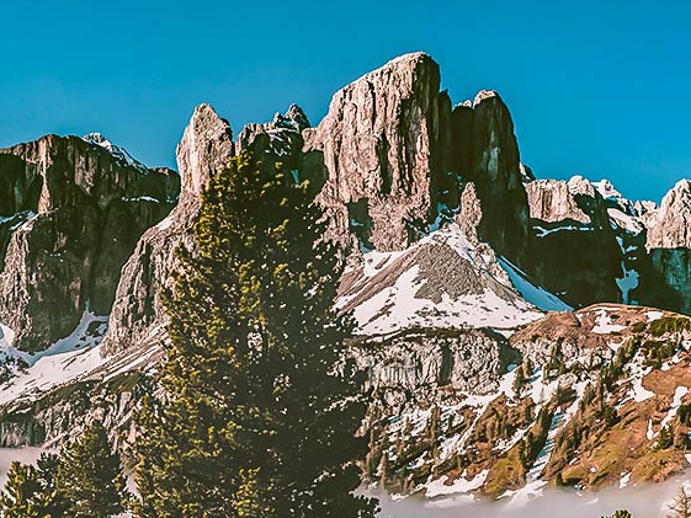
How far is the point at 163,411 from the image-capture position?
2701 cm

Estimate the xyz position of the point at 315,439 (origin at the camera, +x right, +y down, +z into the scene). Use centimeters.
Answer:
(-92, 596, 2663)

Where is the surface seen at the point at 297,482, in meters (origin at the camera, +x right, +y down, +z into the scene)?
(-1.49, 7.22, 26.09)

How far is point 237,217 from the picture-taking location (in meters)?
28.0

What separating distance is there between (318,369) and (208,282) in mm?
4691

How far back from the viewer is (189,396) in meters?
26.4

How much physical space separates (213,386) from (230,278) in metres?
3.63

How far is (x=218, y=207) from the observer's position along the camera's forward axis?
27.8 metres

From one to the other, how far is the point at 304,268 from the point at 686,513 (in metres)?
46.4

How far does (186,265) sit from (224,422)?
569cm

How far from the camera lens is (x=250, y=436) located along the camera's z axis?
25.8 m

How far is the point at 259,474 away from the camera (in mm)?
25223

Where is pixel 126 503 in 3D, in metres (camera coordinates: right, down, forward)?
(-7.28, 8.26, 27.74)

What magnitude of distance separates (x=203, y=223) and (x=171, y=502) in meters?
9.16

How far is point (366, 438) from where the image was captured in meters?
29.5

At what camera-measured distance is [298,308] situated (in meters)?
27.2

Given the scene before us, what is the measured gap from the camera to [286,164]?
2879cm

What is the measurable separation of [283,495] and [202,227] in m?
9.33
